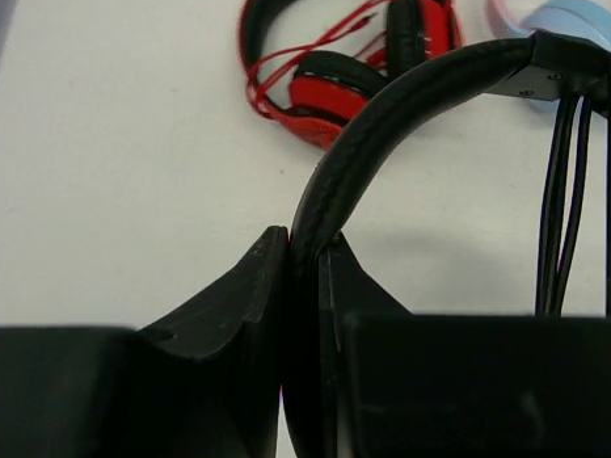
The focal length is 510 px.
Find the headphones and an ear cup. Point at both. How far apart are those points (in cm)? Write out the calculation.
Headphones: at (329, 87), depth ≈ 34.2 cm
Ear cup: at (405, 28), depth ≈ 34.7 cm
Gap across the image ≈ 6.6 cm
Depth gap = 34.7 - 34.2 = 0.5 cm
Total distance = √(gap across the image² + depth gap²) = √(6.6² + 0.5²) = 6.6 cm
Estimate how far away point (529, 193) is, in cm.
39.3
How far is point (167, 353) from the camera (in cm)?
4.3
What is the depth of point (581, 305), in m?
0.370
